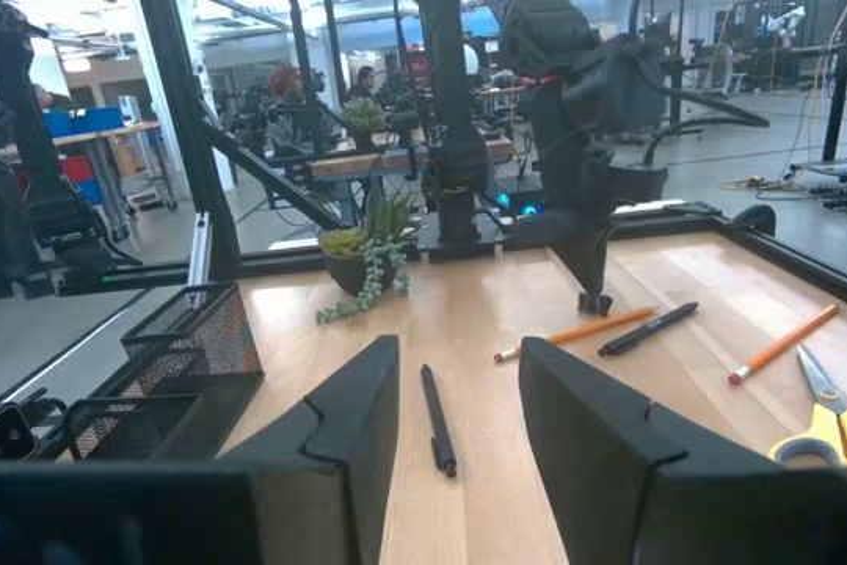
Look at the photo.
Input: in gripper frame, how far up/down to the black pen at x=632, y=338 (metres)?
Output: 0.154 down
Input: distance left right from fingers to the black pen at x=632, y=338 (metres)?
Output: 0.183 to the right
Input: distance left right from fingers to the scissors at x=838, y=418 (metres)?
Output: 0.264 to the right
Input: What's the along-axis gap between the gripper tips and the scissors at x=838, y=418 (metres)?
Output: 0.184
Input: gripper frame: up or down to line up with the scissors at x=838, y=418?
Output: down
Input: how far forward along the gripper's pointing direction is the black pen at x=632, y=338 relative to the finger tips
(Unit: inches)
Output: 12.6
